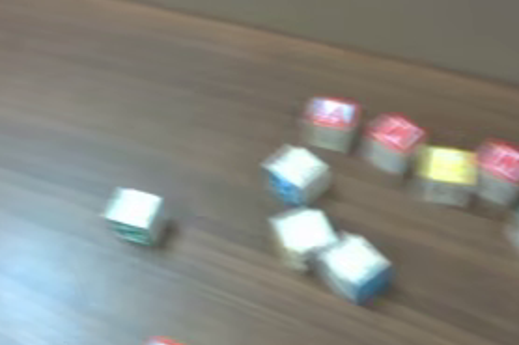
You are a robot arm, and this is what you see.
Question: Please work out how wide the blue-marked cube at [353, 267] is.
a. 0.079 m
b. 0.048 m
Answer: b.

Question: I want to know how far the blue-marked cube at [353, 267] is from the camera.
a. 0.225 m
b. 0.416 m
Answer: b.

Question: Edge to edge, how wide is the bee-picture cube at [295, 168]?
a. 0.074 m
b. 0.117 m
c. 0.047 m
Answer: c.

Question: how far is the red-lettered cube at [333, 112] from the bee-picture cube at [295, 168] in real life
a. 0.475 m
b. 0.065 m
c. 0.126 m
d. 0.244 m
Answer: b.

